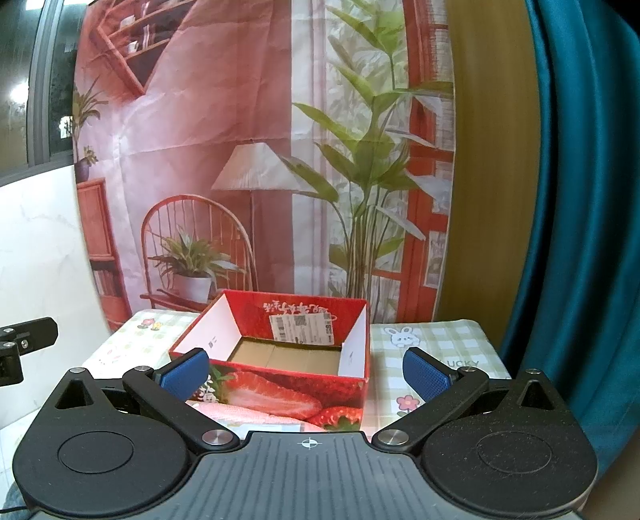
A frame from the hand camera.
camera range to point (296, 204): 751 mm.
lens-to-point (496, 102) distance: 534 mm.
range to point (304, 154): 695 mm.
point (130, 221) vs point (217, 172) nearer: Point (217, 172).
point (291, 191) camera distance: 740 mm.
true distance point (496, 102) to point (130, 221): 1158 mm.
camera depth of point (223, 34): 587 mm.
